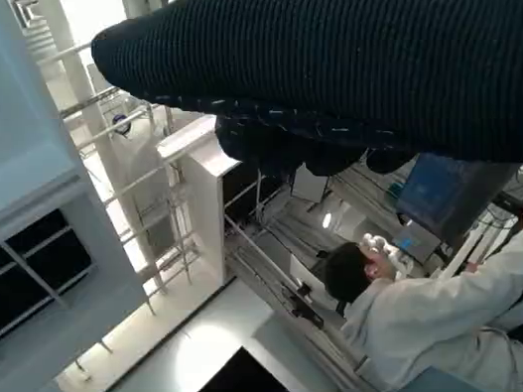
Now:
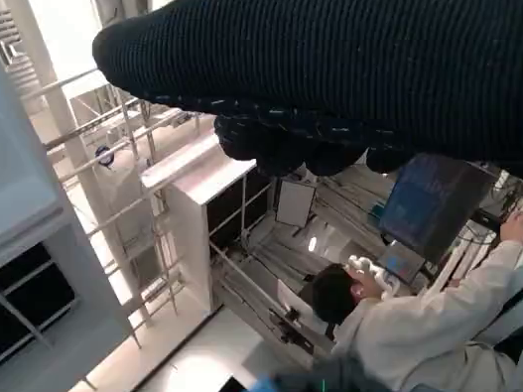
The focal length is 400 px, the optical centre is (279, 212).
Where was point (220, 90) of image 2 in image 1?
on the gripper
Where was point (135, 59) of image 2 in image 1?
on the gripper
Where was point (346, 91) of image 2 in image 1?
on the gripper
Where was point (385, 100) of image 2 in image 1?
on the gripper
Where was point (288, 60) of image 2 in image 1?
on the gripper
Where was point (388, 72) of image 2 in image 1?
on the gripper
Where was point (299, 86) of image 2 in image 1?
on the gripper
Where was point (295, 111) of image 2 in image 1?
on the gripper
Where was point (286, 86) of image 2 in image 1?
on the gripper
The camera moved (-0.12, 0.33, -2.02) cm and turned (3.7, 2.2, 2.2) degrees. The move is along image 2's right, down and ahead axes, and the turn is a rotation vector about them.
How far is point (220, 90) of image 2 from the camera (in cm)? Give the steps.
Match in image 1: it moves with the camera, so can't triangulate
Depth by eye: about 7.5 cm
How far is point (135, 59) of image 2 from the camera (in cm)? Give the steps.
Match in image 1: it moves with the camera, so can't triangulate
Depth by eye: about 7.8 cm
